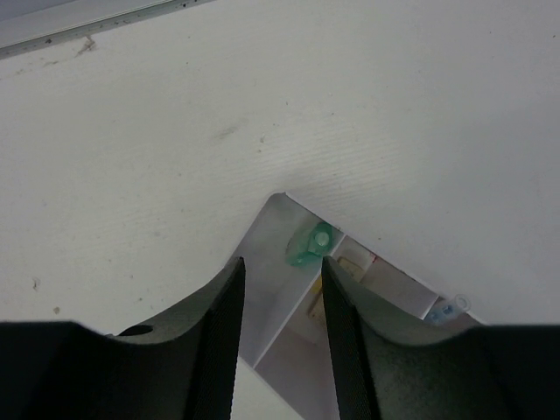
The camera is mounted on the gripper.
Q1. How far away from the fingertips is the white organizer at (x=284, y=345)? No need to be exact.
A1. 121 mm.

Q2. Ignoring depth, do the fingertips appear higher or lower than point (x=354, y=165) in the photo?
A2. Lower.

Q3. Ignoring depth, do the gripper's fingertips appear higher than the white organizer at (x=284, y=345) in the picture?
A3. Yes.

